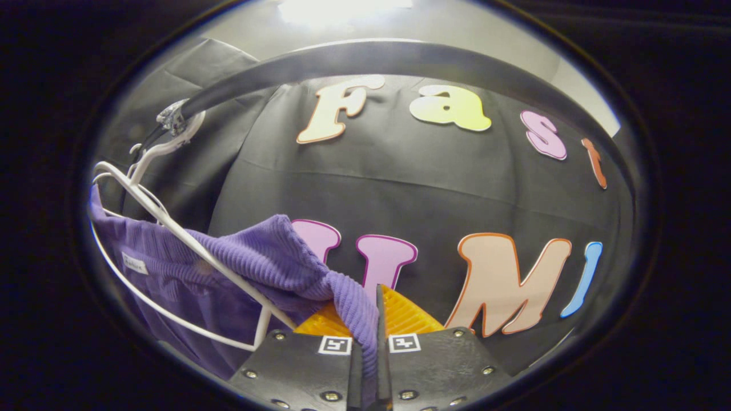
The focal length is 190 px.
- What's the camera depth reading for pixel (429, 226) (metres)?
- 0.347 meters
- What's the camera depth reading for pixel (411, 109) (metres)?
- 0.448 meters
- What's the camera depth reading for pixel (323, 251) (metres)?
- 0.401 meters
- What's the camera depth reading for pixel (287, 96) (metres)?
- 0.624 meters
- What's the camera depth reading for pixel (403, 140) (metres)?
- 0.418 meters
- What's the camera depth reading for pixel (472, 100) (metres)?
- 0.410 meters
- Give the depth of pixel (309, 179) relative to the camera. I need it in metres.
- 0.454 meters
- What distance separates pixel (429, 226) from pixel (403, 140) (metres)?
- 0.245 meters
